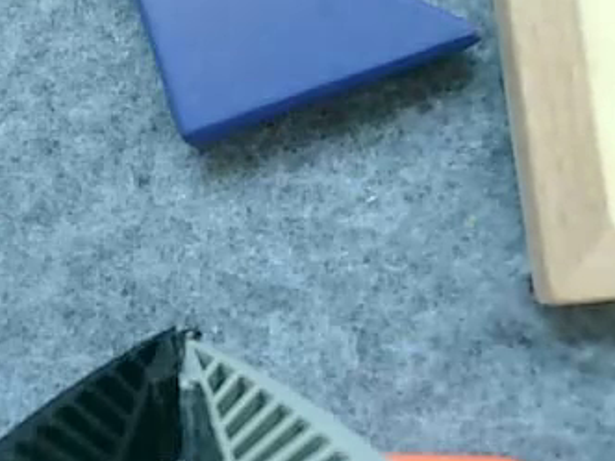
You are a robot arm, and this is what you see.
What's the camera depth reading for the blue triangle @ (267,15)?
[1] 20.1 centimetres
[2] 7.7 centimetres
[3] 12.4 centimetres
3
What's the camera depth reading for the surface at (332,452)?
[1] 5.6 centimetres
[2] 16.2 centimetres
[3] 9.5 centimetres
3
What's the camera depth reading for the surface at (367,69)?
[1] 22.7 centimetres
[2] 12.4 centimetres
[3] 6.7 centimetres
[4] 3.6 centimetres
2
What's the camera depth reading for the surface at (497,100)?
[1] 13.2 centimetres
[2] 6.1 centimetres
1
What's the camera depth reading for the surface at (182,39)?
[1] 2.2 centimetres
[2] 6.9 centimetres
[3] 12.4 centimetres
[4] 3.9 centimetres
3
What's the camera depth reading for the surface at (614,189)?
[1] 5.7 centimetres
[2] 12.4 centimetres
2
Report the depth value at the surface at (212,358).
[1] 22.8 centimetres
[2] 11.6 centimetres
2
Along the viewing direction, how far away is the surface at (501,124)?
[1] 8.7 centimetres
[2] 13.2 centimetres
2
